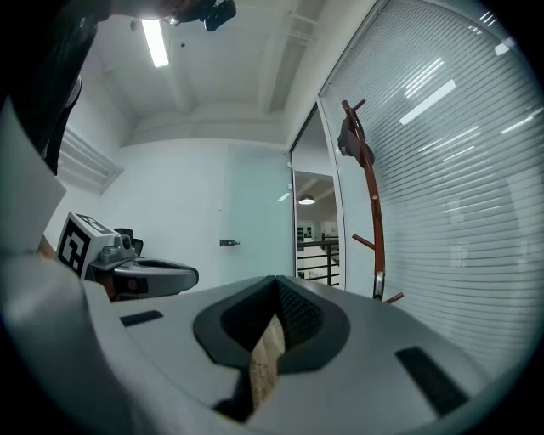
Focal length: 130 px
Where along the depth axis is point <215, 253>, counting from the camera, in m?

1.381

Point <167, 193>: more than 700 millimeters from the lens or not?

yes

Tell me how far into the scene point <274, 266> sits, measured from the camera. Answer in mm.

1509

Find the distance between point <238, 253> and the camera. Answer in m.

1.435

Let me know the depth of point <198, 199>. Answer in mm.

1423

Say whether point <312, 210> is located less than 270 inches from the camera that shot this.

yes

